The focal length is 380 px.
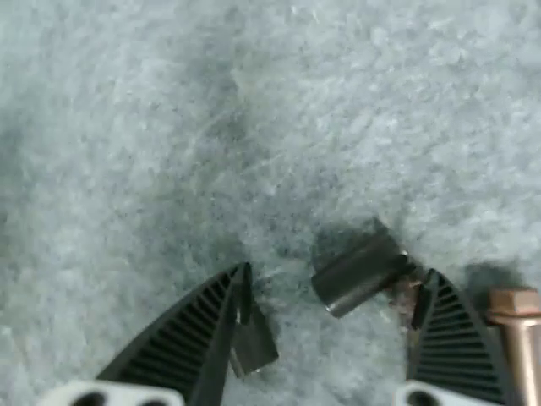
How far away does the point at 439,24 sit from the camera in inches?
5.77

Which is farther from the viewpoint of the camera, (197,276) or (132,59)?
(132,59)

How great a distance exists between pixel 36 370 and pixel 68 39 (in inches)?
6.65

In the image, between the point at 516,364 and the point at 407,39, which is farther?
the point at 407,39

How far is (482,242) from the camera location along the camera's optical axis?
0.424 feet

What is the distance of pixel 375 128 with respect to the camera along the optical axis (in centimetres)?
14.7

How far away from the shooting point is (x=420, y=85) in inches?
5.70

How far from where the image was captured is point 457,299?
10.4cm

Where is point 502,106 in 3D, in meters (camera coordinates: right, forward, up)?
(0.078, 0.135, 0.034)

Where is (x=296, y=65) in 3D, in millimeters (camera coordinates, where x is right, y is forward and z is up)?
(7, 162, 58)

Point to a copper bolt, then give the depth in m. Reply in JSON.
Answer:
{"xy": [510, 326], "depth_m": 0.114}

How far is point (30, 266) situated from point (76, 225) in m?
0.034

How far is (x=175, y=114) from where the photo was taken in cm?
17.7

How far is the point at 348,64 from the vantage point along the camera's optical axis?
155 mm

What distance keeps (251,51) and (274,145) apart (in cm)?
4.6

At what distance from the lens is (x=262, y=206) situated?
0.156 meters

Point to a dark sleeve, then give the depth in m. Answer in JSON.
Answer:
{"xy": [359, 269], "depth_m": 0.128}

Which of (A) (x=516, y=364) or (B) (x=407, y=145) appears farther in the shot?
(B) (x=407, y=145)

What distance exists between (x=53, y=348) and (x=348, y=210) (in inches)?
5.88
